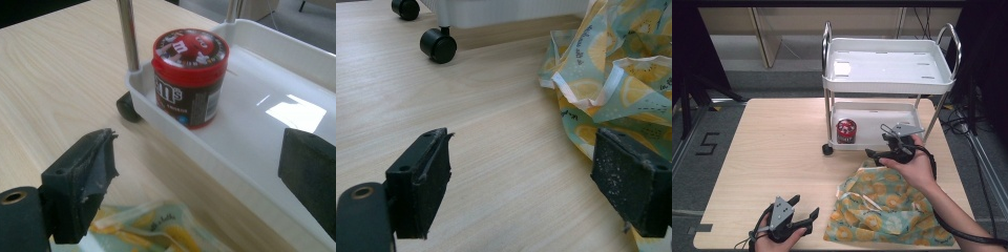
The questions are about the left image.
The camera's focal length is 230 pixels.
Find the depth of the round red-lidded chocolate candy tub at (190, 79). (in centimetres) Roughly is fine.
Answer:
approximately 18 centimetres
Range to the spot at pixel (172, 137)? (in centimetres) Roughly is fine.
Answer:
approximately 21 centimetres
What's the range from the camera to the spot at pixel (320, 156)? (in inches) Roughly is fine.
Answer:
approximately 3 inches
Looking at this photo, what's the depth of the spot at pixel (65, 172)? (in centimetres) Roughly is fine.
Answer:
approximately 7 centimetres
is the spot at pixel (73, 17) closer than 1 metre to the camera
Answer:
yes
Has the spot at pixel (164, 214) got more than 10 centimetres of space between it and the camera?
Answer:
yes
